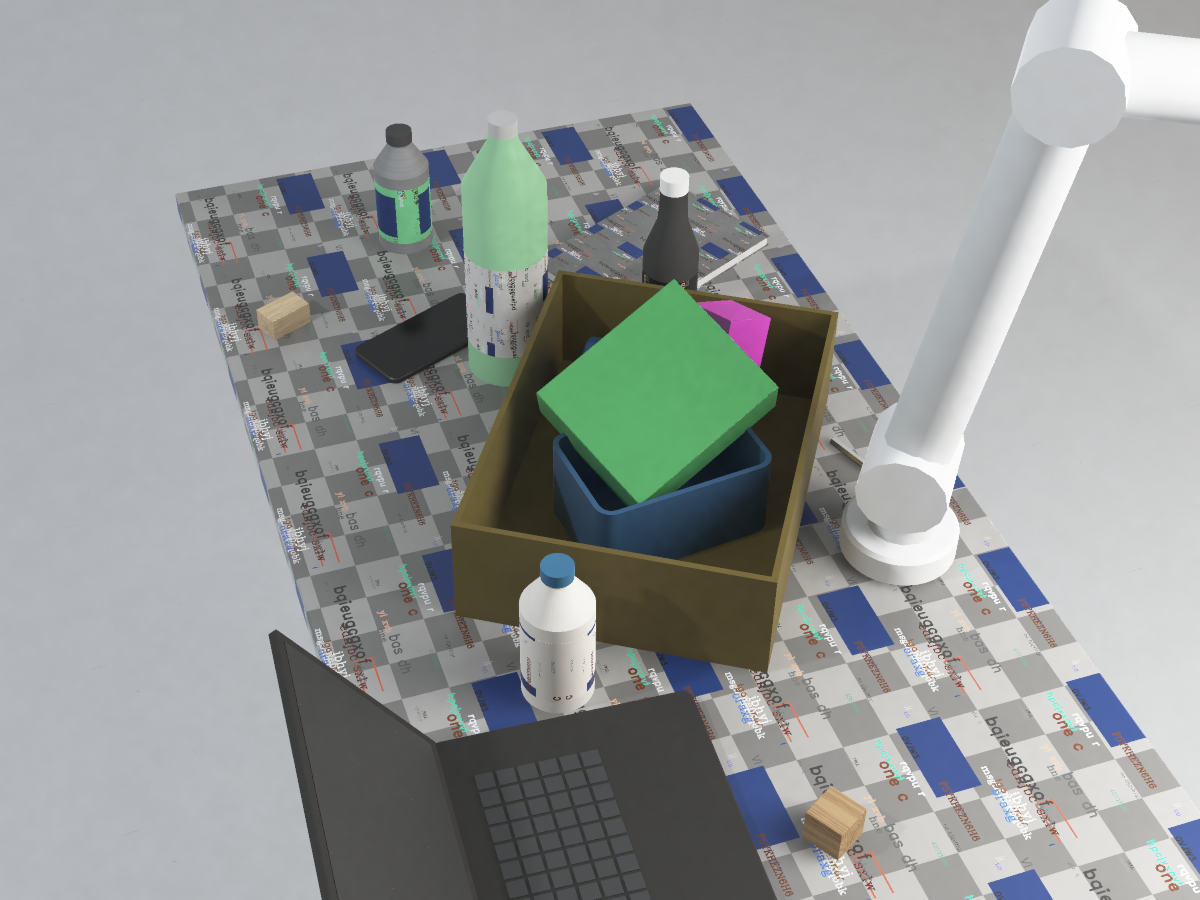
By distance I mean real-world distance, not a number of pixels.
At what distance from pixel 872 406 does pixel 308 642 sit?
109.7 cm

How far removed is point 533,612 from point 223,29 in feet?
9.211

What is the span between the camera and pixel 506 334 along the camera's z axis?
1959mm

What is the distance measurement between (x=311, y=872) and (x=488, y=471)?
35.68 inches

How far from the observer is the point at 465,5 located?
4.172 meters

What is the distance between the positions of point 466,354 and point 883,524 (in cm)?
54.0

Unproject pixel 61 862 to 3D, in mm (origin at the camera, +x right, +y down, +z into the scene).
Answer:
(-714, 547, 2447)

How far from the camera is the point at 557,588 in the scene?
1.590 metres

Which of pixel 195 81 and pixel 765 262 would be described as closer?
pixel 765 262

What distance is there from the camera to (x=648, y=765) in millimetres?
1611

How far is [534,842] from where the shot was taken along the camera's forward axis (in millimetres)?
1548

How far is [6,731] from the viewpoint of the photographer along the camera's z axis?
8.562 ft

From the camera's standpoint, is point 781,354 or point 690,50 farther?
point 690,50

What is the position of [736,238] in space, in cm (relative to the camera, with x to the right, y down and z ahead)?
(16.2, -25.1, 219.5)

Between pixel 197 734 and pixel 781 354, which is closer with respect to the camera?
pixel 781 354

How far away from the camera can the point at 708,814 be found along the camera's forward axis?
1.573 m

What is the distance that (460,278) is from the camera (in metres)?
2.151
